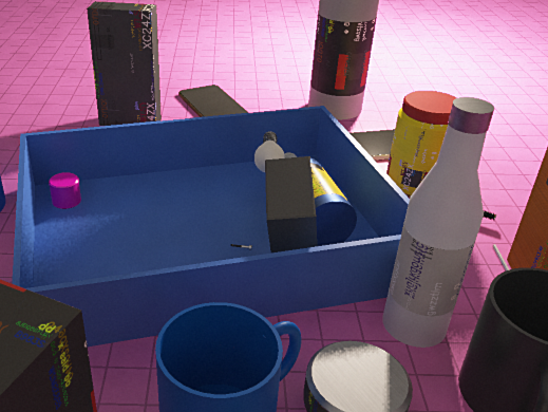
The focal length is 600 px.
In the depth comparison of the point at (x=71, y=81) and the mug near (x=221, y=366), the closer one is the mug near (x=221, y=366).
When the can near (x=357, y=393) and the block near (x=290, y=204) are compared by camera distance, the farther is the block.
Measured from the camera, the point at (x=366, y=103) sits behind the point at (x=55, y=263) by 15.9 inches.
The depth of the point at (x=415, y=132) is 29.4 inches.
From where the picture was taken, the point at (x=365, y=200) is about 29.0 inches away.
